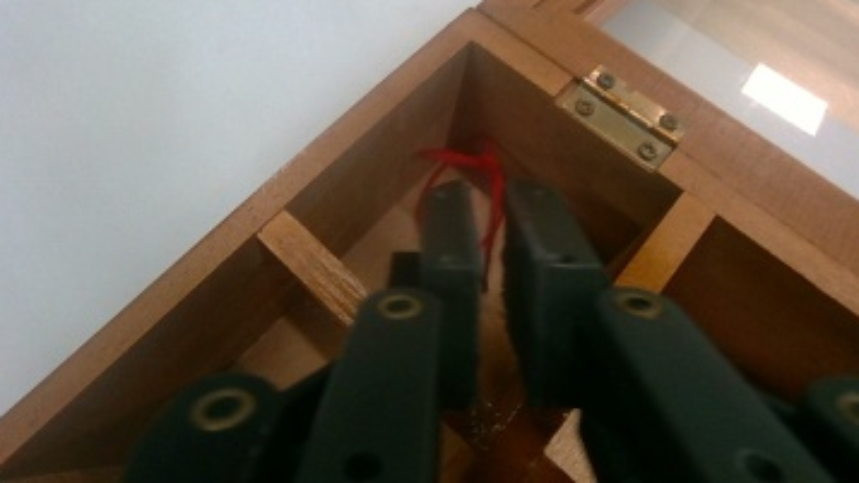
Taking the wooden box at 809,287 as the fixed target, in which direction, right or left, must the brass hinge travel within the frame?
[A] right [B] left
[A] right
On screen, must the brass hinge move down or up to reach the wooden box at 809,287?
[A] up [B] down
[B] down
